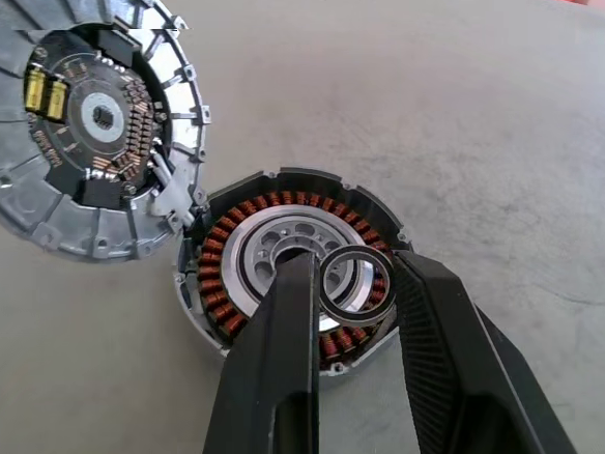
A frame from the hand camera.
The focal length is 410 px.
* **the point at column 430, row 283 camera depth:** 7.7 centimeters
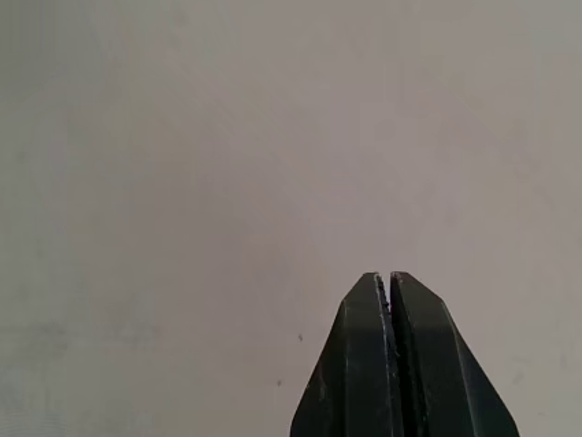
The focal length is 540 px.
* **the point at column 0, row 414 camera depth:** 12.6 centimeters
